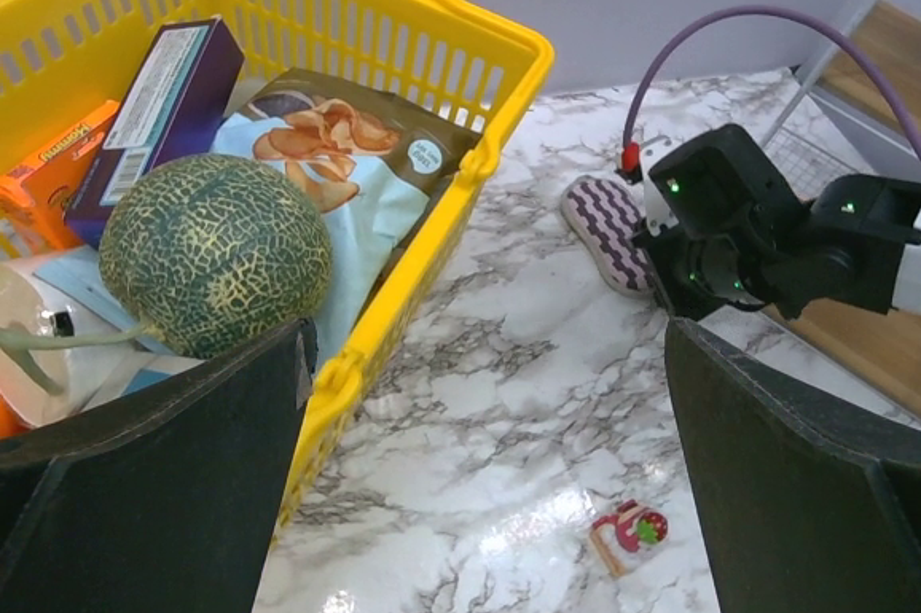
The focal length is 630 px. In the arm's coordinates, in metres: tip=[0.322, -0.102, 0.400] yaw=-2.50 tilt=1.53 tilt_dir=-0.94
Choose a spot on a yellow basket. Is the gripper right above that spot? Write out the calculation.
Yellow basket: pixel (399, 46)
Spot straight below the gripper: (396, 597)
Gap right in the picture ≈ -0.051 m
Gap up in the picture ≈ 0.363 m
Picture right, in the arm's axes = (cos(yaw), sin(yaw)) = (cos(-2.50), sin(-2.50)) = (-0.801, -0.598)
Picture up, in the arm's axes = (-sin(yaw), cos(yaw)) = (0.598, -0.801)
Move = gap right × picture right + gap up × picture up = -0.051 × (-0.801, -0.598) + 0.363 × (0.598, -0.801) = (0.258, -0.260) m
Goal = tip + move = (0.322, -0.102) + (0.258, -0.260) = (0.580, -0.362) m
Length of the move = √(0.258² + (-0.260)²) = 0.366 m
Lined up (within 0.02 m)? 0.366 ≥ 0.02, so no
